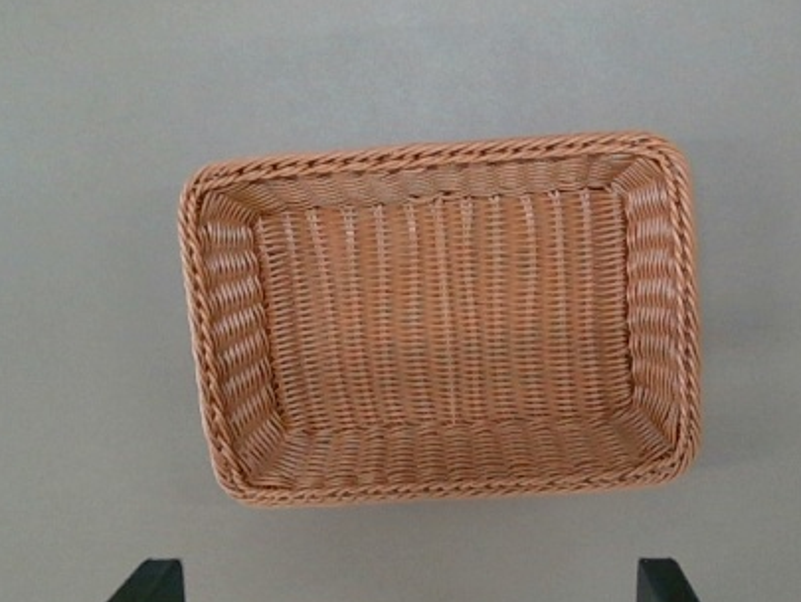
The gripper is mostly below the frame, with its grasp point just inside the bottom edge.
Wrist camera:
The separation between the fingertips and the basket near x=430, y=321 measures 41.7 cm.
